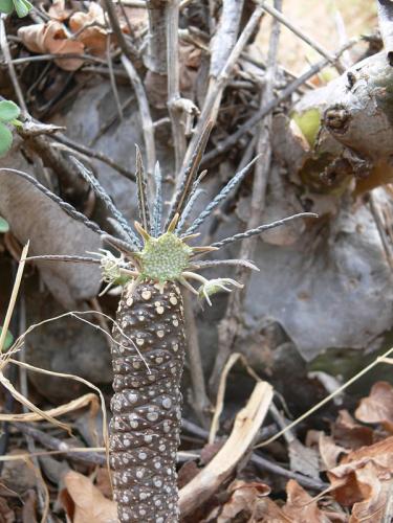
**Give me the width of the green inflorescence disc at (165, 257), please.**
1.4 cm

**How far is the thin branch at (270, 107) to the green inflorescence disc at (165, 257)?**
11.8 cm

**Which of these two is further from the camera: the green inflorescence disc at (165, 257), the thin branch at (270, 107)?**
the thin branch

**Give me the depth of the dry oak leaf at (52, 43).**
37.4 cm

